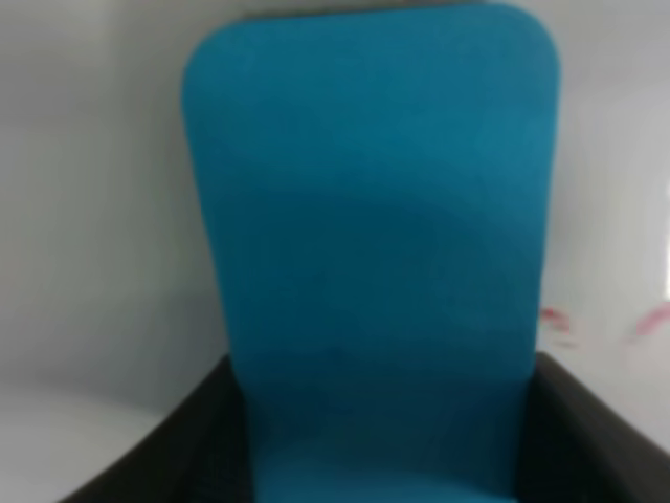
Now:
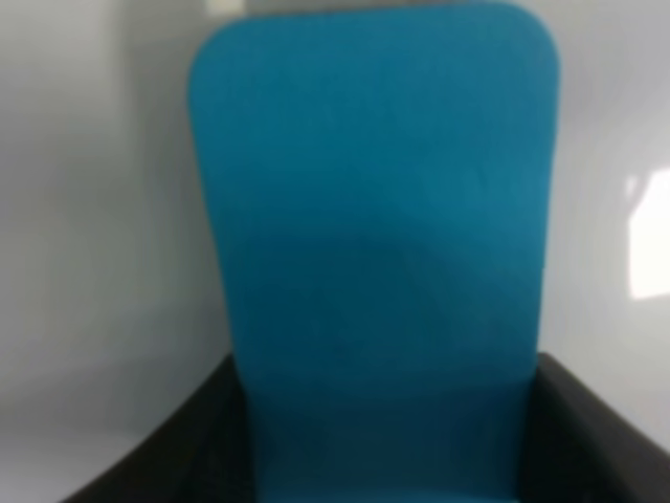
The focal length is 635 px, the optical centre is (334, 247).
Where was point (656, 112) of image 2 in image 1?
out of view
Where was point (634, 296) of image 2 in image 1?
out of view
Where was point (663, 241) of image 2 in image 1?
out of view
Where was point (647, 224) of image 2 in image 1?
out of view
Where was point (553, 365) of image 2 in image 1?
on the gripper
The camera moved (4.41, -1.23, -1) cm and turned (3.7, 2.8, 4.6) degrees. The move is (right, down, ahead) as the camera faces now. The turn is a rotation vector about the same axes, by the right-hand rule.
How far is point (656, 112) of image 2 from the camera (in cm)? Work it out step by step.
Match in image 1: out of view, so can't triangulate
Depth ≈ 11.6 cm
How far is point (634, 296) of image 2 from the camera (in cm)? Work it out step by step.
Match in image 1: out of view, so can't triangulate
Depth ≈ 12.4 cm
